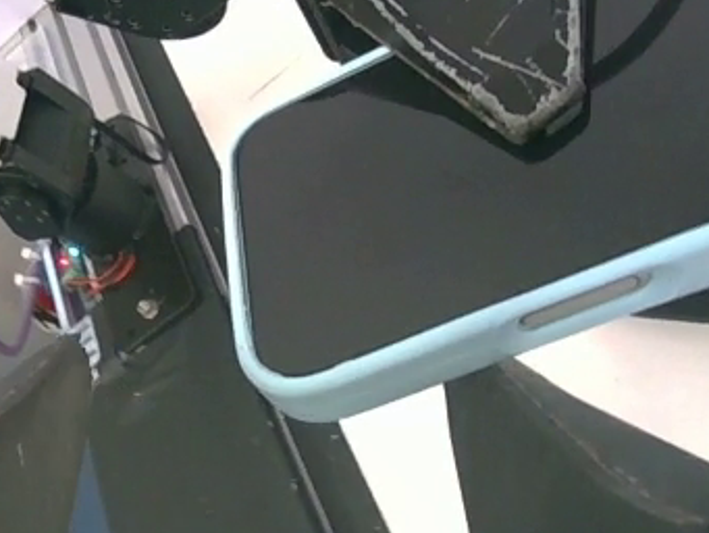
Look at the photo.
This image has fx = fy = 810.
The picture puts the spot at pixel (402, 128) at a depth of 14.4 centimetres.
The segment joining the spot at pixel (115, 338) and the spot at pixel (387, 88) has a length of 43.3 centimetres.
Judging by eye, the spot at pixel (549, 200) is 12.2 centimetres from the camera.
